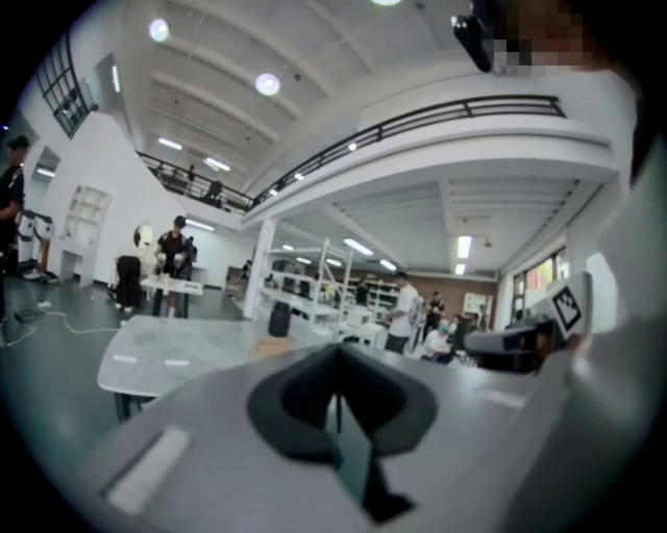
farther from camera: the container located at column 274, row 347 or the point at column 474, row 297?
the point at column 474, row 297
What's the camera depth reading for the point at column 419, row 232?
317 cm
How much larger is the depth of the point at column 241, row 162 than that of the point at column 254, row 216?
193 cm
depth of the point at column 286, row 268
276 cm
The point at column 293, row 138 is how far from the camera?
389 cm
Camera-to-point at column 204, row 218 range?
395 cm
